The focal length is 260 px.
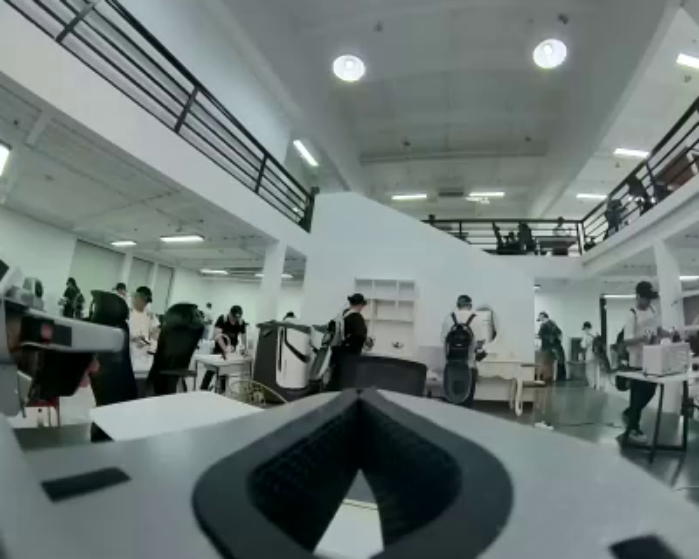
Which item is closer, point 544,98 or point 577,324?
point 544,98

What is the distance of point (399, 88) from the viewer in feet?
16.502

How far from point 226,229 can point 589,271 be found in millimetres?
7407

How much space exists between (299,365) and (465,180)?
308.38 inches

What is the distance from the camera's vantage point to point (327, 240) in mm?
4993

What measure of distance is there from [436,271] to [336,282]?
5.761 feet

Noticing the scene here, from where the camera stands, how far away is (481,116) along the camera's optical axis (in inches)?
209.46

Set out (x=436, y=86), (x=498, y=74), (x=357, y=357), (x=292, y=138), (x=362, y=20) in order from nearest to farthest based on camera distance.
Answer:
1. (x=357, y=357)
2. (x=362, y=20)
3. (x=498, y=74)
4. (x=436, y=86)
5. (x=292, y=138)

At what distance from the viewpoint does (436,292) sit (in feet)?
13.633

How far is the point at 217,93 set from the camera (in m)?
3.166

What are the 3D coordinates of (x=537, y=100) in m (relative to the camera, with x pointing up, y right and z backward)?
(4.011, 4.252, -4.349)

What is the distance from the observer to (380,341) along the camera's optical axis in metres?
4.199

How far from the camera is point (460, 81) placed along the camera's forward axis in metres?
4.504

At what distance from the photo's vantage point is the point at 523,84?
409.2 cm

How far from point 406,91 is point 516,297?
502.1cm

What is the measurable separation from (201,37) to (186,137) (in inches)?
65.60

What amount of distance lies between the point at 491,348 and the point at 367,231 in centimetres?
292.3

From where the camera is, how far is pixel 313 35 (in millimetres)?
3878

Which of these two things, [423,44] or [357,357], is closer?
[357,357]

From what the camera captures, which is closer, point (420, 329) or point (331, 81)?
point (420, 329)

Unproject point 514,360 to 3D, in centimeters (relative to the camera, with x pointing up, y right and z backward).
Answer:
(-123.7, 242.8, -342.3)

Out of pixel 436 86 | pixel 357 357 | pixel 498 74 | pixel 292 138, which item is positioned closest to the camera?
pixel 357 357

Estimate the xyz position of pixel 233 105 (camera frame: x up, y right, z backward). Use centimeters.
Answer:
(273.3, -187.6, -347.8)
